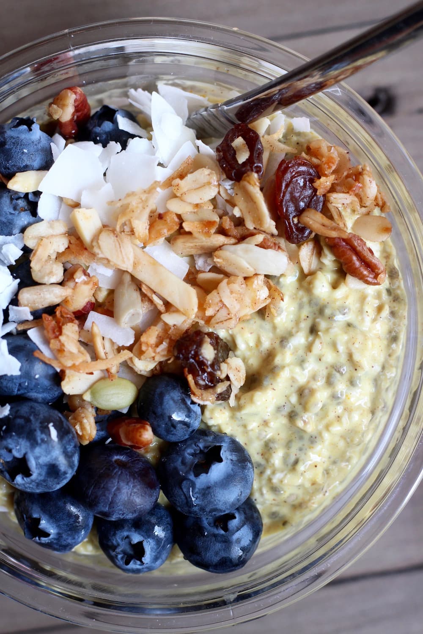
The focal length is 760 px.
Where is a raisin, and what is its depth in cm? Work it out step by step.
Location: (296, 195)
Edge pixels: (296, 157), (296, 243)
Size in pixels = 243 - 157 = 86 px
Real size ≈ 1.5 cm
Depth = focal length × real size / size in pixels = 760 × 1.5 / 86 = 13.3 cm
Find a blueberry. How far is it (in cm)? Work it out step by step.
Location: (205, 474)
Edge pixels: (160, 476), (254, 472)
Size in pixels = √((254 - 160)² + (476 - 472)²) = 94 px
Real size ≈ 1.6 cm
Depth = focal length × real size / size in pixels = 760 × 1.6 / 94 = 12.9 cm
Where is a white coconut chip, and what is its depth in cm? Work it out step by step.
Location: (167, 130)
Edge pixels: (157, 92), (172, 158)
Size in pixels = √((172 - 157)² + (158 - 92)²) = 68 px
Real size ≈ 1.2 cm
Depth = focal length × real size / size in pixels = 760 × 1.2 / 68 = 13.4 cm
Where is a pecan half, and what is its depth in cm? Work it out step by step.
Location: (358, 258)
Edge pixels: (325, 238), (383, 281)
Size in pixels = √((383 - 325)² + (281 - 238)²) = 72 px
Real size ≈ 1.2 cm
Depth = focal length × real size / size in pixels = 760 × 1.2 / 72 = 12.7 cm
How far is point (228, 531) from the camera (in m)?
0.132
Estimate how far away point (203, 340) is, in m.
0.126
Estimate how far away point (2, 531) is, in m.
0.142
